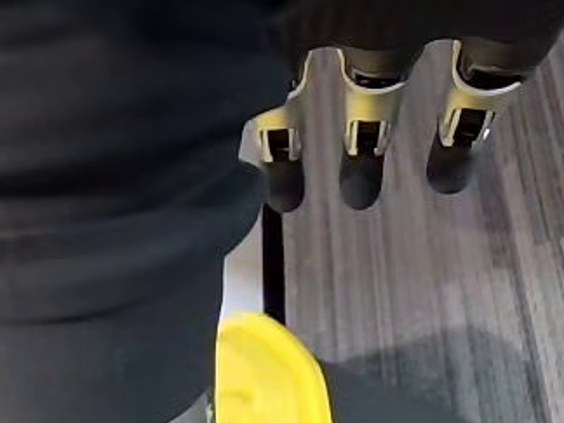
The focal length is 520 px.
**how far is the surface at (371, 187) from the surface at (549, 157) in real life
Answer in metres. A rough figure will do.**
Approximately 0.57 m

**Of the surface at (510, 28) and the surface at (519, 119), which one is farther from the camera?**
The surface at (519, 119)

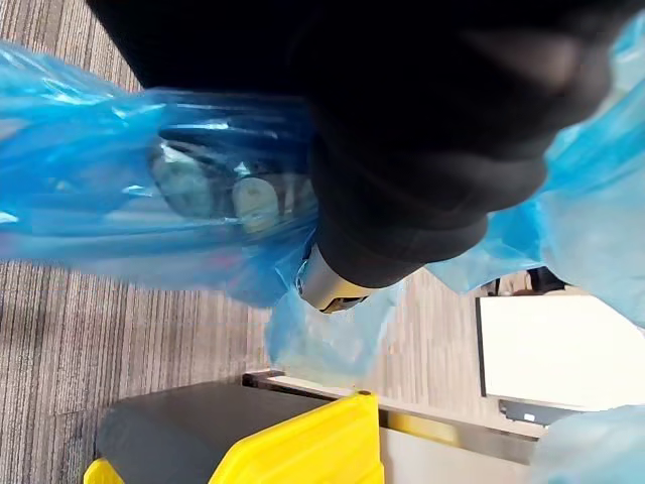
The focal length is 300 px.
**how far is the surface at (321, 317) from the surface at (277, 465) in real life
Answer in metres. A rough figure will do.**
Approximately 0.24 m

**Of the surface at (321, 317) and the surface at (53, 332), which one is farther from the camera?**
The surface at (53, 332)

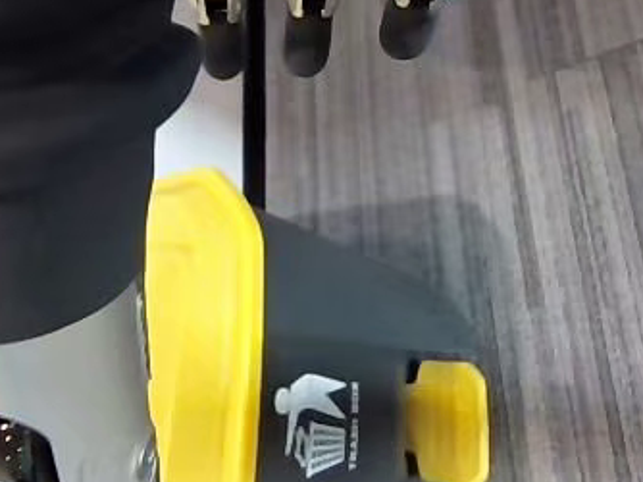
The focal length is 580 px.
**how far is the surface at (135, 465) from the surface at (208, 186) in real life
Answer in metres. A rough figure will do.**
Approximately 0.32 m

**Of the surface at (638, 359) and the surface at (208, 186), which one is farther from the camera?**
The surface at (638, 359)

